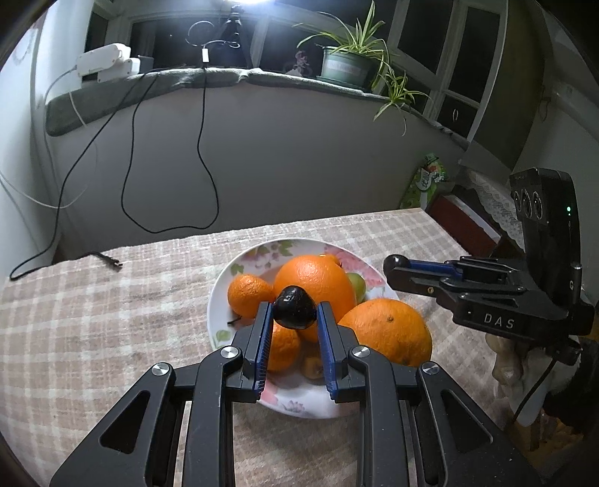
How wide do my fingers need to spread to hold the small dark fruit? -> 2.4 cm
Say the depth of the potted plant. -> 45.6 cm
Where along the depth axis is the green packet, counting from the camera? -> 77.6 cm
I'd like the distance from the camera to the small dark fruit. -> 11.7 cm
If I'm looking through this camera, how far away is the floral white plate? -> 19.4 cm
